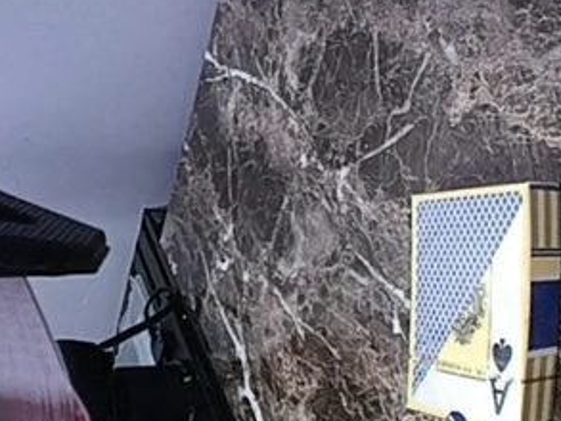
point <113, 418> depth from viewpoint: 46.5 cm
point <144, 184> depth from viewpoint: 62.4 cm
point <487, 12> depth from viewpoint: 26.2 cm
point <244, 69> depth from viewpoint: 46.8 cm
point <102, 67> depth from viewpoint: 54.0 cm
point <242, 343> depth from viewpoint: 45.5 cm
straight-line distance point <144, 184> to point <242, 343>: 23.2 cm
